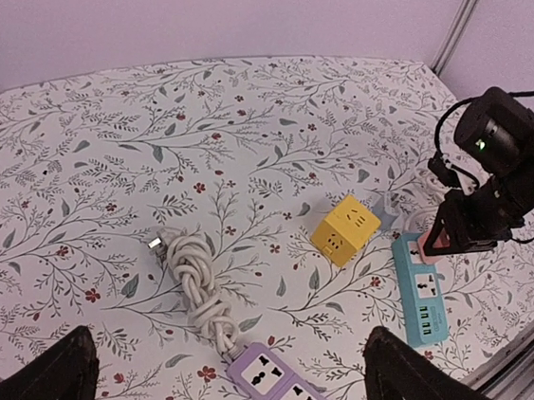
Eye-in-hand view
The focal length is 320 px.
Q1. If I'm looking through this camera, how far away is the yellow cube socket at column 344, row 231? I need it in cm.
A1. 36.7

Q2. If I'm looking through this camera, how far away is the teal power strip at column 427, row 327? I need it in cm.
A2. 33.6

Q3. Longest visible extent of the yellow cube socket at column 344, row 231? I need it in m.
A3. 0.081

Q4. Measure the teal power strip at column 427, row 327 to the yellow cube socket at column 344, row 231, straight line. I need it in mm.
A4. 176

